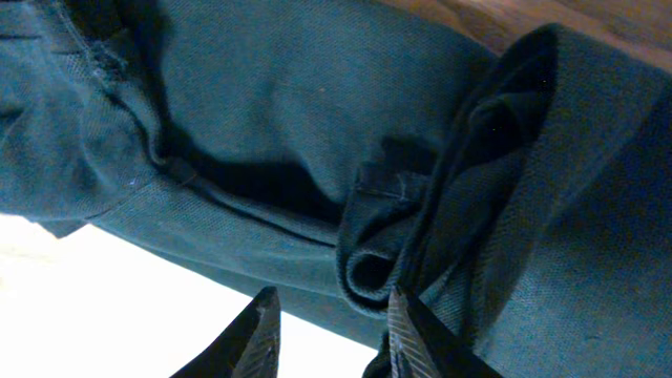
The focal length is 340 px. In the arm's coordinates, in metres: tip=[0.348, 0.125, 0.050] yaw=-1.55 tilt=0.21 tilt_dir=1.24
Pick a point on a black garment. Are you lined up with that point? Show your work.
Black garment: pixel (229, 129)
Going straight down, the gripper lands at: (343, 276)
Offset right in the picture ≈ -0.056 m
Offset up in the picture ≈ 0.039 m
Picture right, in the arm's axes = (cos(yaw), sin(yaw)) = (cos(-1.55), sin(-1.55)) = (0.021, -1.000)
Picture up, in the arm's axes = (-sin(yaw), cos(yaw)) = (1.000, 0.021)
Move = offset right × picture right + offset up × picture up = -0.056 × (0.021, -1.000) + 0.039 × (1.000, 0.021) = (0.038, 0.057) m
Target = tip + move = (0.348, 0.125) + (0.038, 0.057) = (0.386, 0.182) m
Distance to move = √(0.038² + 0.057²) = 0.069 m
Lined up (within 0.02 m)? 0.069 ≥ 0.02, so no
